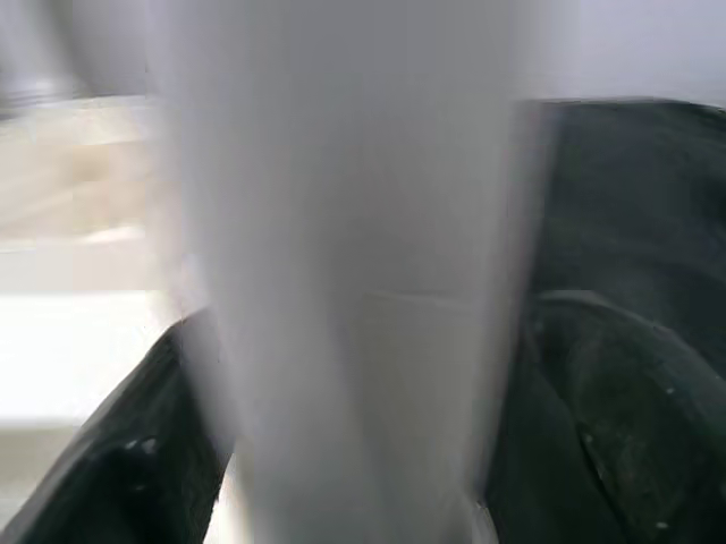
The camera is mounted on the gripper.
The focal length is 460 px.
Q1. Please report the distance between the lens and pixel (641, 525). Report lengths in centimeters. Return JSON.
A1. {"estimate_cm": 6.5}

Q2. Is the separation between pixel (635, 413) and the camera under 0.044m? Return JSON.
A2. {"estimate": false}

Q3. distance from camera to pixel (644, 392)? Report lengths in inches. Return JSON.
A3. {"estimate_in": 2.6}

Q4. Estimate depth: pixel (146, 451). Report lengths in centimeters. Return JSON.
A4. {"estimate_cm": 6.0}

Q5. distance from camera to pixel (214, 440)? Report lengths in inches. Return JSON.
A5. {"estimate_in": 2.8}

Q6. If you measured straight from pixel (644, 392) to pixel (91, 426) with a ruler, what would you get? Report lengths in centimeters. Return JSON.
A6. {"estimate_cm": 7.8}

